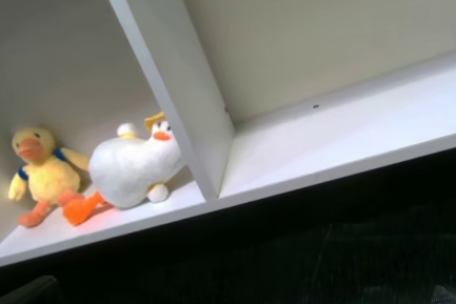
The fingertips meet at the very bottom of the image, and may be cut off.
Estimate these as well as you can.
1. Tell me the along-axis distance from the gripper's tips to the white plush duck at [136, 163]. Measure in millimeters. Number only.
244
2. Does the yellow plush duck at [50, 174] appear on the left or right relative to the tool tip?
left
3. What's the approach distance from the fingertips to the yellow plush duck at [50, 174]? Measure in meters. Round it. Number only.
0.33
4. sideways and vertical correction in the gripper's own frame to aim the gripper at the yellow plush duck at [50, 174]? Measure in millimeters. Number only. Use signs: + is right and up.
-238, -129
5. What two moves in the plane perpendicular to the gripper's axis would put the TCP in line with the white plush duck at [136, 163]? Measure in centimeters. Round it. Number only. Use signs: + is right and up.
-10, -7
